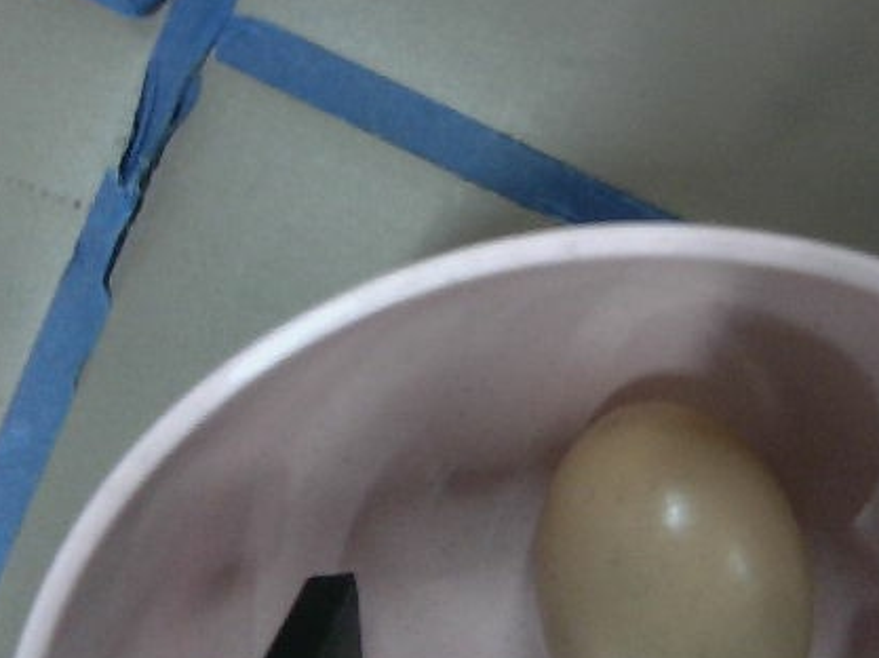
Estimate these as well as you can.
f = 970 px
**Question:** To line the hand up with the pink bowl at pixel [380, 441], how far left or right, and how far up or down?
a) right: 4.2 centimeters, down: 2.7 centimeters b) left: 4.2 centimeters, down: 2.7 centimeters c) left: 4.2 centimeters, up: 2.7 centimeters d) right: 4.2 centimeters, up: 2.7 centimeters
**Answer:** c) left: 4.2 centimeters, up: 2.7 centimeters

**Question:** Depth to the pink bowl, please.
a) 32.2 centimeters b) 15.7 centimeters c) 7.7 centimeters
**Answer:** b) 15.7 centimeters

